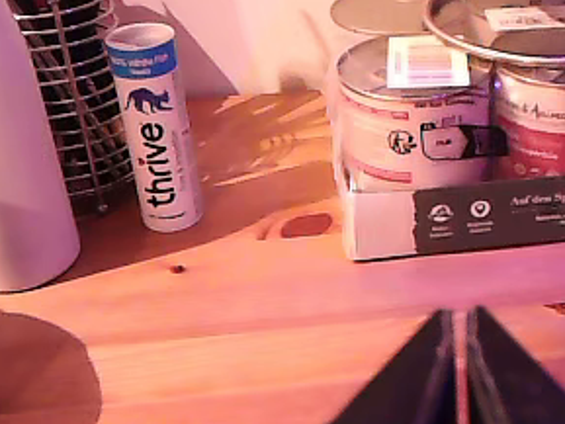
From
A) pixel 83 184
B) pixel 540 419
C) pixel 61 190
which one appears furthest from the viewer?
pixel 83 184

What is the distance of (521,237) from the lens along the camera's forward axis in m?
0.55

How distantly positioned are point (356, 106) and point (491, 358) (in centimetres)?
41.5

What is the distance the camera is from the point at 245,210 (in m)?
0.63

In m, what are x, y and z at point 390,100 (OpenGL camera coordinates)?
(0.061, 0.064, -0.502)

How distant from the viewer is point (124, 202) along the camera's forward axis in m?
0.65

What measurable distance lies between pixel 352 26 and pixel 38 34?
197 mm

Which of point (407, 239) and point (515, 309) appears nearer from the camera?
point (515, 309)

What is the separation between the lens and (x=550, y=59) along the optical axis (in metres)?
0.51

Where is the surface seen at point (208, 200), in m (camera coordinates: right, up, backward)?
(-0.052, 0.009, -0.645)

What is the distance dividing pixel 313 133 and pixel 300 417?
289mm

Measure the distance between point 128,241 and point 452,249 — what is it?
0.21 meters

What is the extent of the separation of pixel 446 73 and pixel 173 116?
0.587 ft

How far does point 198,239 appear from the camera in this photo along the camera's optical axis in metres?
0.61

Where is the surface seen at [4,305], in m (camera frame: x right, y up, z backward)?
(-0.164, -0.055, -0.574)

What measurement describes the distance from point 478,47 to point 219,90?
0.995 feet

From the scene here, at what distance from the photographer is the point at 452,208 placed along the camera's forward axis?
53.8cm

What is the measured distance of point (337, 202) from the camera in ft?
2.05

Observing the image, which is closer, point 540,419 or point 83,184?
point 540,419

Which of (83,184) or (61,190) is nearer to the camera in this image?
(61,190)

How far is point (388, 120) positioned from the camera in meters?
0.51

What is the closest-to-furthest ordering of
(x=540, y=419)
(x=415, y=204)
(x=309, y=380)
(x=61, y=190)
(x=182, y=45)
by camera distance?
1. (x=540, y=419)
2. (x=309, y=380)
3. (x=415, y=204)
4. (x=61, y=190)
5. (x=182, y=45)

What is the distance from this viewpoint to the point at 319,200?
0.63 meters
